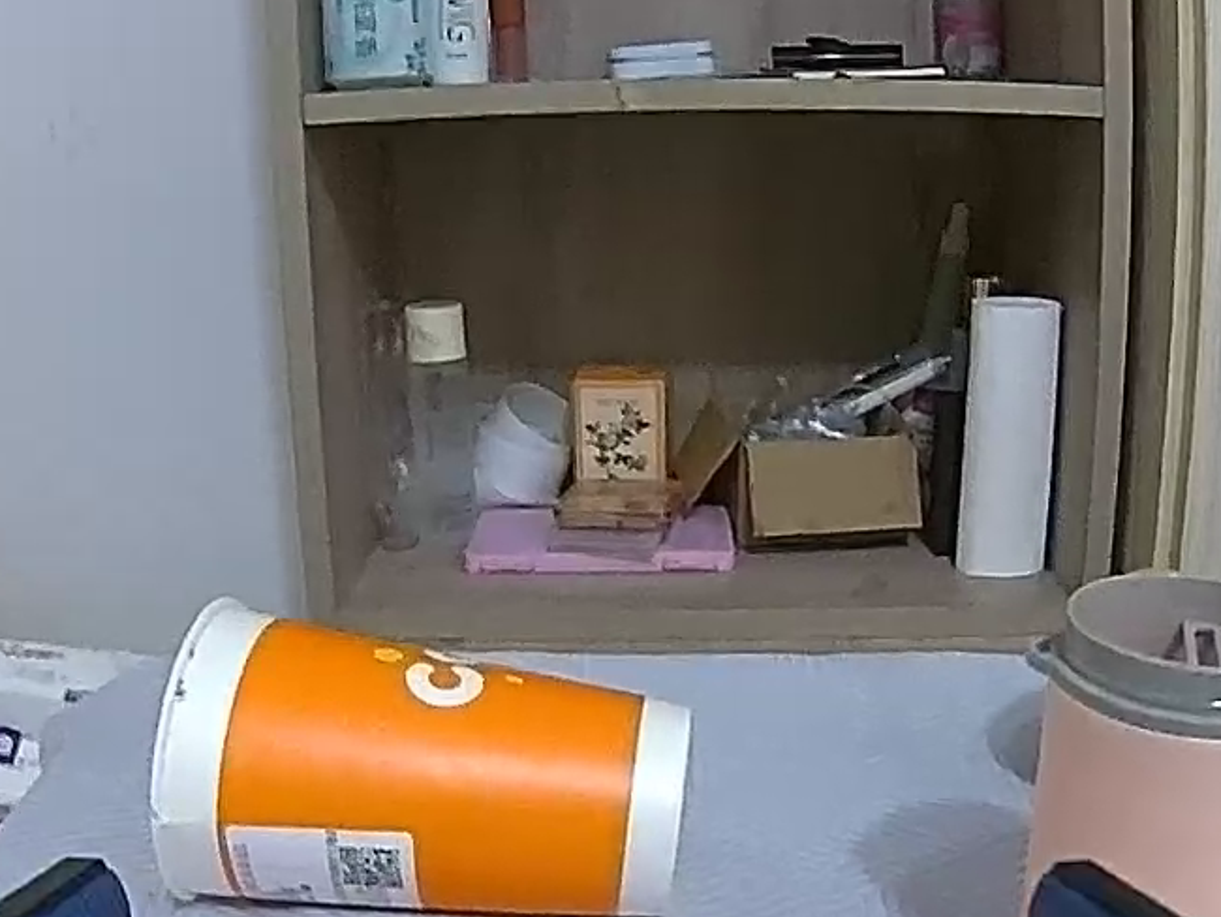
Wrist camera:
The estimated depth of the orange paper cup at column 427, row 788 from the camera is 35.6 centimeters.
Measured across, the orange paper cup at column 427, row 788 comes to 7.0 centimeters.
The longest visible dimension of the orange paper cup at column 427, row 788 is 14.0 centimeters.
